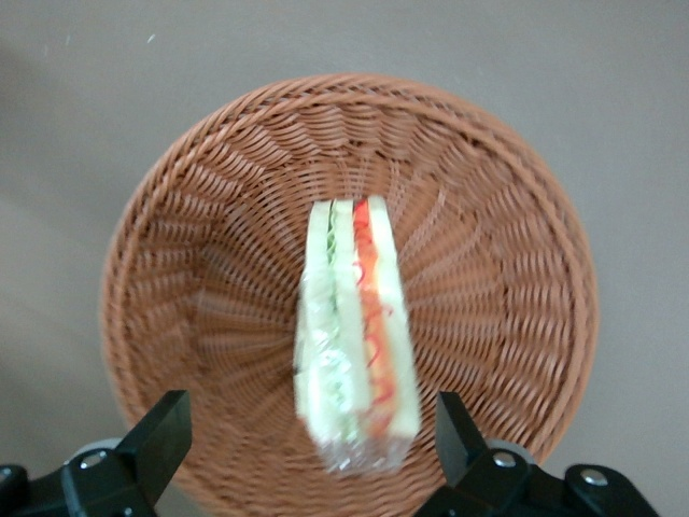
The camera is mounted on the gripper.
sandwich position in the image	(x=355, y=333)
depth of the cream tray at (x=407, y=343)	no cream tray in view
